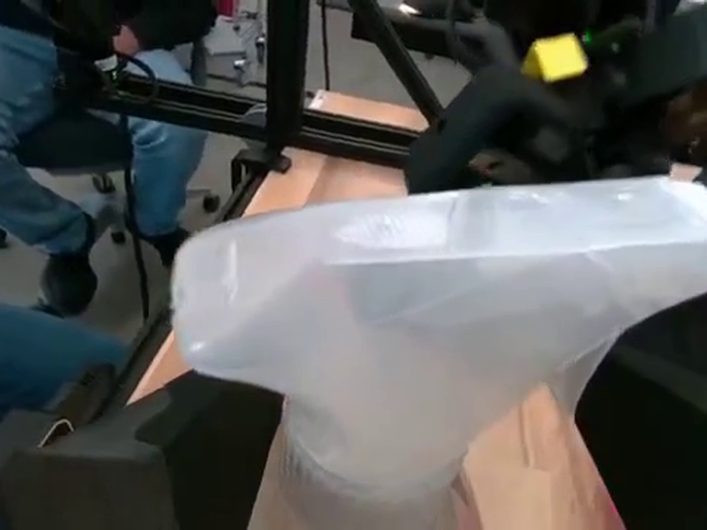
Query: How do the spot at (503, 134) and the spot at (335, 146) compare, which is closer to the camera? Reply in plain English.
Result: Comparing the spot at (503, 134) with the spot at (335, 146), the nearer to the camera is the spot at (503, 134).
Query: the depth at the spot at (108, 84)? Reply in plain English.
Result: The spot at (108, 84) sits 61.1 centimeters from the camera.
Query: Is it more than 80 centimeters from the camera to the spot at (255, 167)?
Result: Nope.
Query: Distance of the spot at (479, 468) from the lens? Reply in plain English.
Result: Relative to the camera, the spot at (479, 468) sits at a depth of 30.3 centimeters.
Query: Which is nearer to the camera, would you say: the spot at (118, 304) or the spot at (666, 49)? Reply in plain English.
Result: Of the two, the spot at (118, 304) and the spot at (666, 49), the one nearest the camera is the spot at (666, 49).
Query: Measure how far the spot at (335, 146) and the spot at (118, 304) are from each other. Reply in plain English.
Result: As the crow flies, the spot at (335, 146) to the spot at (118, 304) is 102.5 centimeters.
